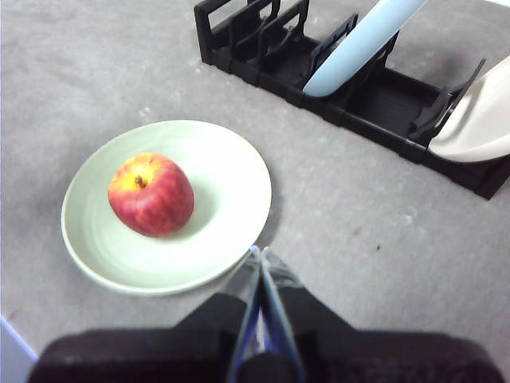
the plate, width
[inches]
8 inches
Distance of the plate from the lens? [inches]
15 inches
